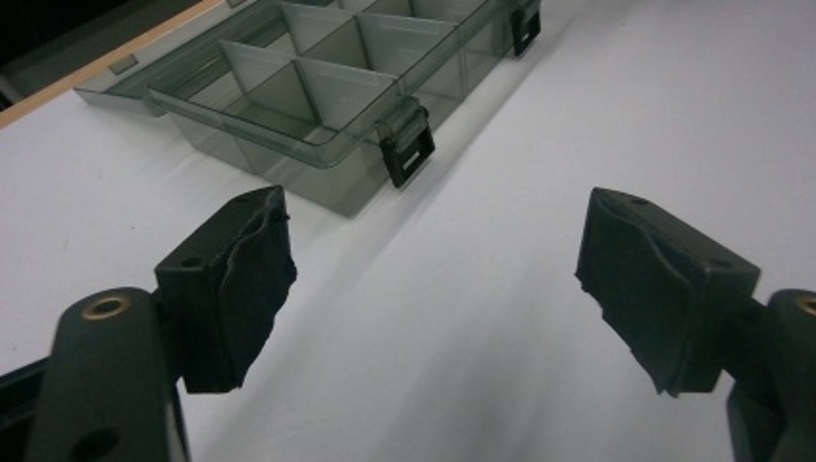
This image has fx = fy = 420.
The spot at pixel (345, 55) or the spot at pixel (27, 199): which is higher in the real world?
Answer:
spot at pixel (345, 55)
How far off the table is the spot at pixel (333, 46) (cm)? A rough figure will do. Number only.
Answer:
4
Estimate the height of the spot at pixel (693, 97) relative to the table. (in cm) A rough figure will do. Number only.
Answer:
0
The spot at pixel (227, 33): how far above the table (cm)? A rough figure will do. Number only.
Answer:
4
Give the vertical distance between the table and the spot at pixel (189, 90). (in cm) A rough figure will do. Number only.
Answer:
3
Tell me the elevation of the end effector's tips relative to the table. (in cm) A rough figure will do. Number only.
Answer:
5
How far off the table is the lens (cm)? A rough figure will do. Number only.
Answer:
13
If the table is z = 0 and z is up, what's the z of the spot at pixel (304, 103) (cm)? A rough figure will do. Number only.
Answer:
2
